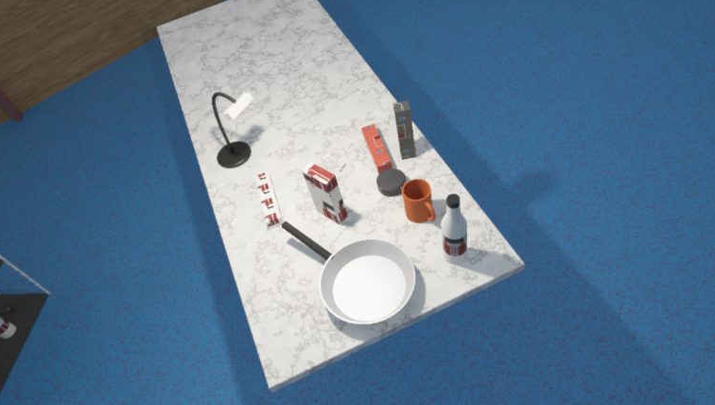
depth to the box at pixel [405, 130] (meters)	1.4
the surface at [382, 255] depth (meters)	1.3
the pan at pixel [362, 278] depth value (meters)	1.3
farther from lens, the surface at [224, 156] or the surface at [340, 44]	surface at [340, 44]
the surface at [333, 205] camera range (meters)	1.4
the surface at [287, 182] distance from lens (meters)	1.6
